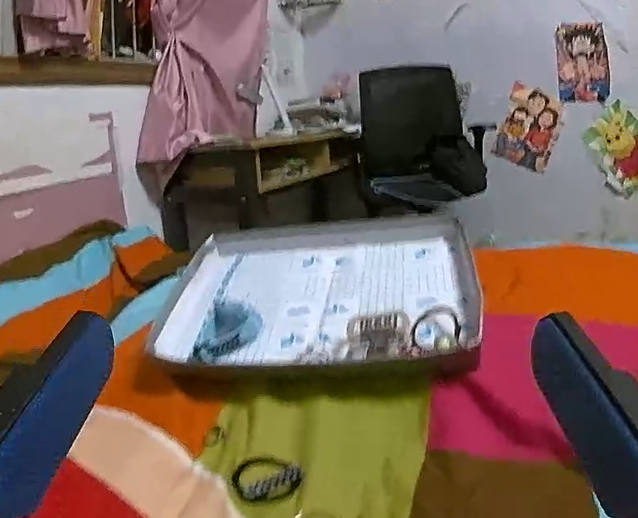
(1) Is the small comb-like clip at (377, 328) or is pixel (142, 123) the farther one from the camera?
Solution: Pixel (142, 123).
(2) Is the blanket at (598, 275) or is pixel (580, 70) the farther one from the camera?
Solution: Pixel (580, 70).
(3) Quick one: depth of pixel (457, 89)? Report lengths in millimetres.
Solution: 2176mm.
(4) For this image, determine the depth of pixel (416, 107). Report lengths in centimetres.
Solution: 209.1cm.
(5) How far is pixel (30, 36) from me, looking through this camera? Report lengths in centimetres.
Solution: 101.2cm.
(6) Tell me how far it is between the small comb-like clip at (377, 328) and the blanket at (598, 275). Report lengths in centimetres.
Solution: 28.2cm.
